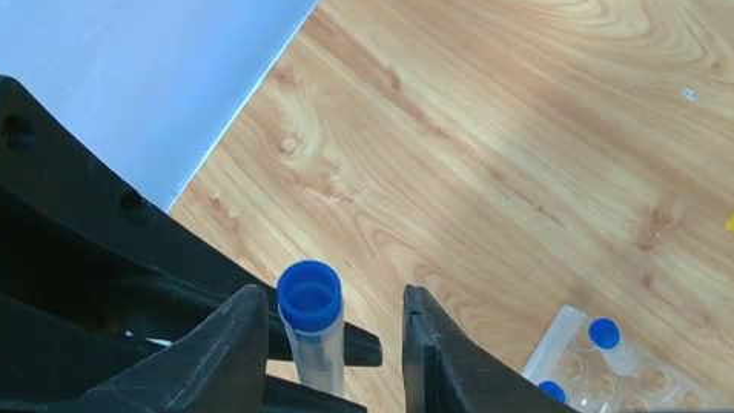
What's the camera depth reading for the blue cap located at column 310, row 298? 0.136 metres
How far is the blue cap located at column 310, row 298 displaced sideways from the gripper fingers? 0.004 metres left
